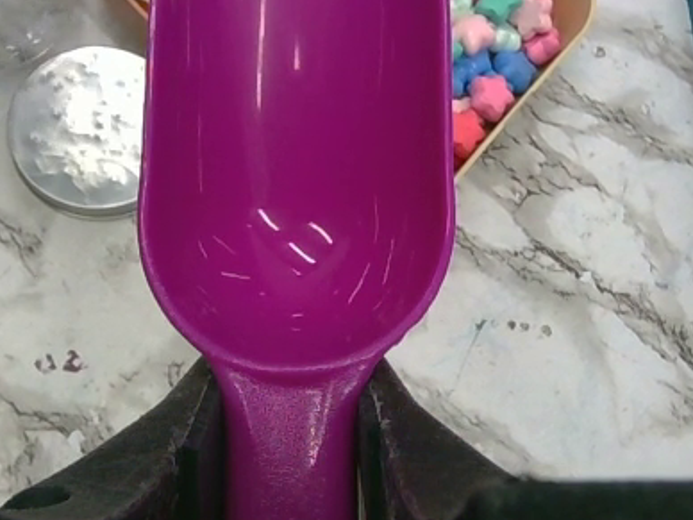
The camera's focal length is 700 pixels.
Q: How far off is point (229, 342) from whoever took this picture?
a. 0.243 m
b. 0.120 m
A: b. 0.120 m
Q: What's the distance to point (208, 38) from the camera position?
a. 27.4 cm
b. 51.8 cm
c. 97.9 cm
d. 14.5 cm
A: d. 14.5 cm
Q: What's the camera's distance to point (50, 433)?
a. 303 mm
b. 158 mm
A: a. 303 mm
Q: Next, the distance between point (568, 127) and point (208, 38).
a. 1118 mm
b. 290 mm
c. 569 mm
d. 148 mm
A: b. 290 mm
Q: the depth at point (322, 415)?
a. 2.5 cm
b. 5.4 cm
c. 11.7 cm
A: c. 11.7 cm
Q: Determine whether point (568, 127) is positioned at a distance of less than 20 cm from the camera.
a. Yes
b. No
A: b. No
